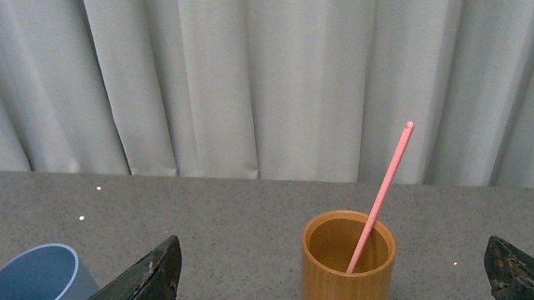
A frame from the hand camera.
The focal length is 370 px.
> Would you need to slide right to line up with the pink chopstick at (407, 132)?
Yes.
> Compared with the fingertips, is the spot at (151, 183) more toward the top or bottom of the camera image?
Top.
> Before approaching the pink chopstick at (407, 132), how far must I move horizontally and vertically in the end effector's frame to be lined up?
Right: 0.089 m and down: 0.068 m.
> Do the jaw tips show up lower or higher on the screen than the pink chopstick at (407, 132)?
Lower.
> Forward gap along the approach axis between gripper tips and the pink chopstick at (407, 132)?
Approx. 0.215 m.
